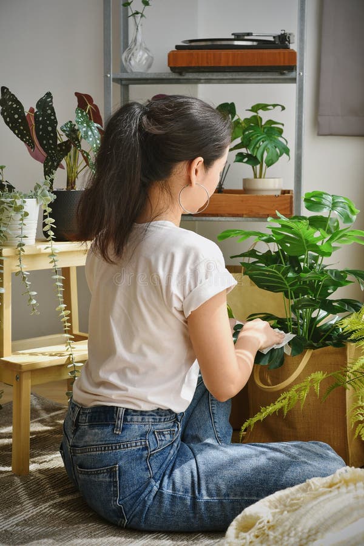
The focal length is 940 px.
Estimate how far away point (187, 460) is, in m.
2.176
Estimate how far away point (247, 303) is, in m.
2.780
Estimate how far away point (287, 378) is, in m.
2.435
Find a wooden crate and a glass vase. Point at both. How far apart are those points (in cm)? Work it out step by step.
Wooden crate: at (249, 204), depth ≈ 310.2 cm
Glass vase: at (137, 51), depth ≈ 317.8 cm
Difference across the image ≈ 63.7 cm
Depth difference = 317.8 − 310.2 = 7.6 cm
Straight-line distance = √(difference across the image² + depth difference²) = √(63.7² + 7.6²) = 64.2 cm
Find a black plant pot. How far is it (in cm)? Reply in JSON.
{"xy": [65, 213], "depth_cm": 277.6}
